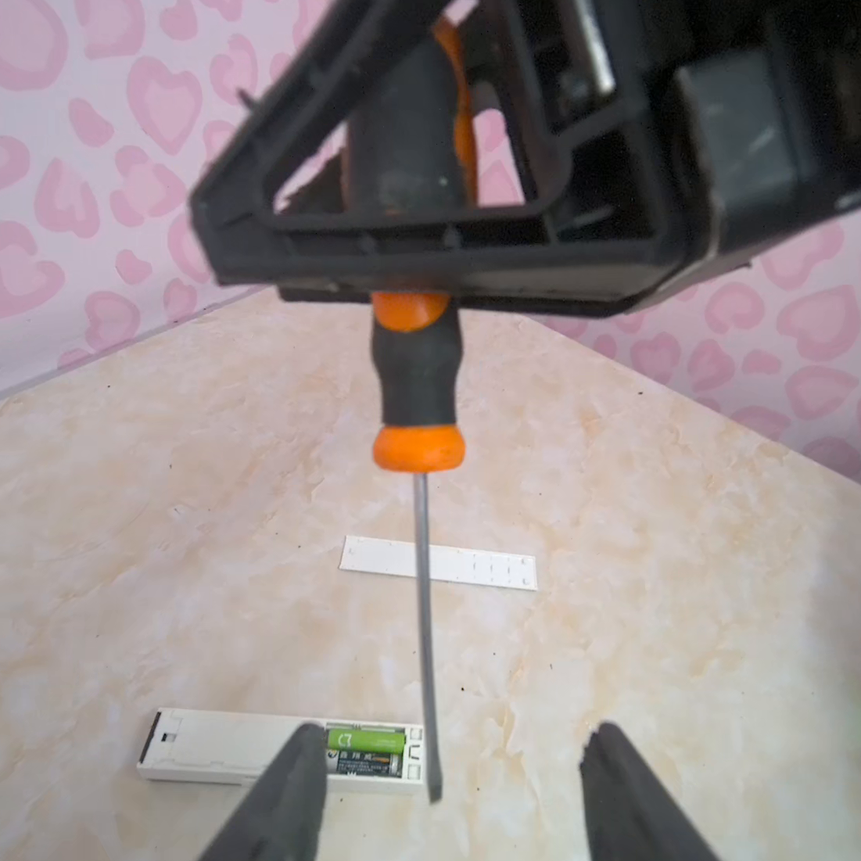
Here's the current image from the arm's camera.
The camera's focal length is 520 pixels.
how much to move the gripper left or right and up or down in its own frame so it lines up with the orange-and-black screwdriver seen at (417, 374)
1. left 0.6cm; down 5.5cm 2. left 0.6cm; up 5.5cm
2. left 0.6cm; up 5.5cm
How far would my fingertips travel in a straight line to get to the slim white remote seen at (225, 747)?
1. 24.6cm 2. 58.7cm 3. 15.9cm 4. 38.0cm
1. 24.6cm
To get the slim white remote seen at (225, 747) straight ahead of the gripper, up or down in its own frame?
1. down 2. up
1. down
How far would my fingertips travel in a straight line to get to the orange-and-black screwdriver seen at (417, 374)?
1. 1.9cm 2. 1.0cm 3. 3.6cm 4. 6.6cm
4. 6.6cm
